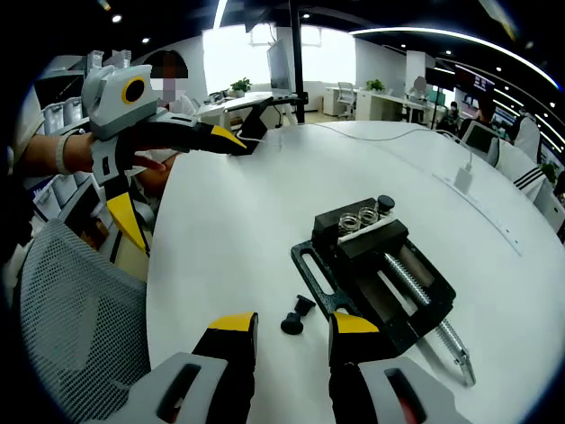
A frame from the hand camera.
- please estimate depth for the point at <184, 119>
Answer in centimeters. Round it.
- Approximately 18 centimetres.
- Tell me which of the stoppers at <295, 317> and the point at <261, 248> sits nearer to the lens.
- The stoppers at <295, 317>.
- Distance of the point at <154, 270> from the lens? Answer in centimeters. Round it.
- Approximately 20 centimetres.
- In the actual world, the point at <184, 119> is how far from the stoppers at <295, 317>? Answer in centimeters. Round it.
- Approximately 24 centimetres.
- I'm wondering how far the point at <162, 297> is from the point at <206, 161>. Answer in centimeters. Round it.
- Approximately 36 centimetres.
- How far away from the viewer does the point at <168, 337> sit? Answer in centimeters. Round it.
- Approximately 13 centimetres.
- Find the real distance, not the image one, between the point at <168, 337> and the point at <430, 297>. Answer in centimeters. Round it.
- Approximately 24 centimetres.
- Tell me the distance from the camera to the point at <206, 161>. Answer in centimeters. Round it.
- Approximately 45 centimetres.
